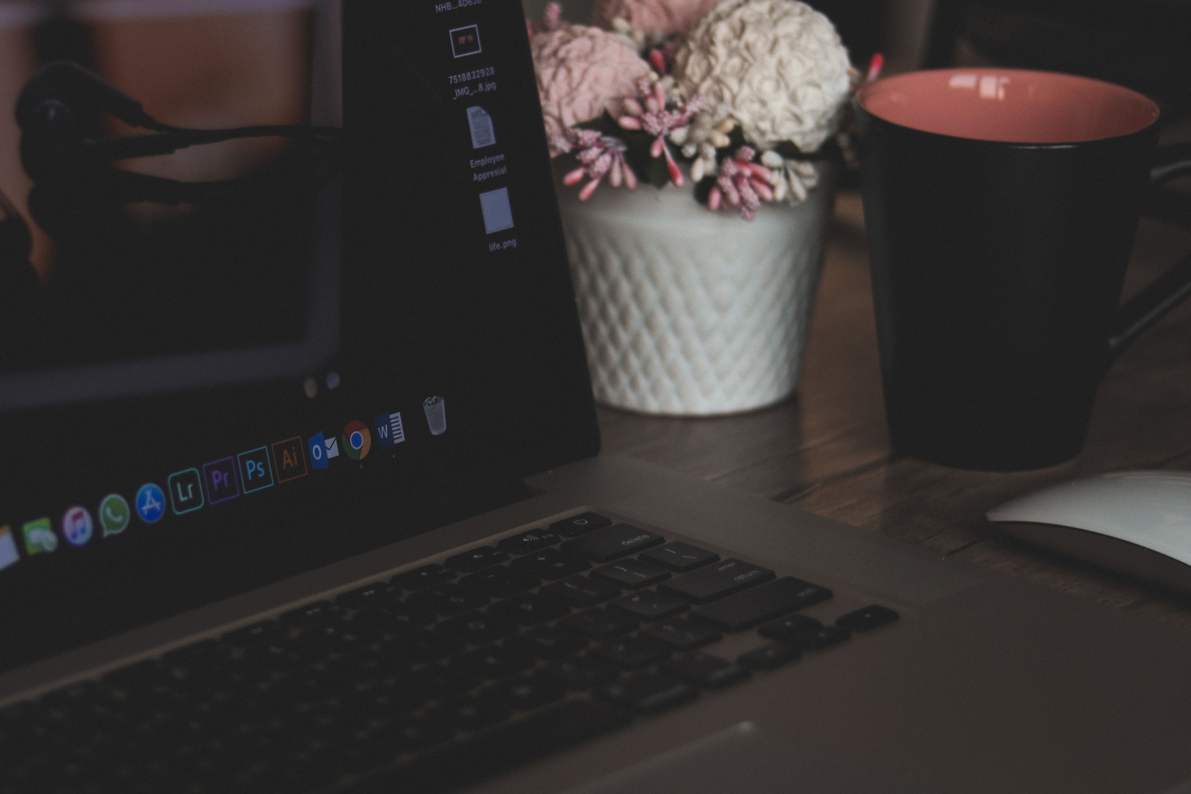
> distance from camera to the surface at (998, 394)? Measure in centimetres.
79.6 centimetres
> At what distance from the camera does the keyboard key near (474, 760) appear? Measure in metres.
0.615 metres
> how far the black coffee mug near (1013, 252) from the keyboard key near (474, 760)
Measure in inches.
9.9 inches
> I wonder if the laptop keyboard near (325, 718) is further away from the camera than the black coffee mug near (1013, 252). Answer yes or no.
no
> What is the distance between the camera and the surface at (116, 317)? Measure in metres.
0.687 metres
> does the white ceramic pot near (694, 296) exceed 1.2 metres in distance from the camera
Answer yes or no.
no
